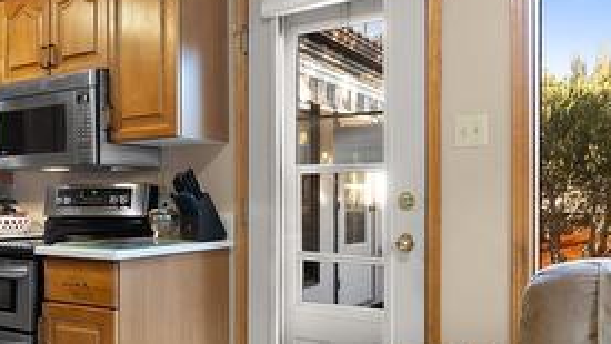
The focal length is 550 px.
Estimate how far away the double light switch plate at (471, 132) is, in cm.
197.5
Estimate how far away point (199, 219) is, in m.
2.438
